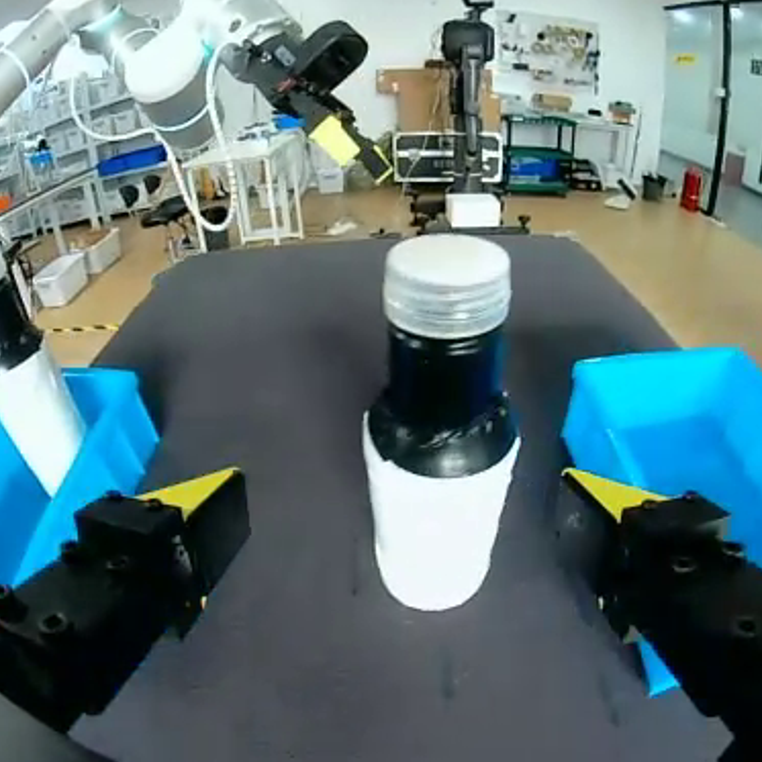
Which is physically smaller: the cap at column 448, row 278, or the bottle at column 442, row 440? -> cap
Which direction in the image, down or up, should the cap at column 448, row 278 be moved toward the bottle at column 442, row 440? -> down
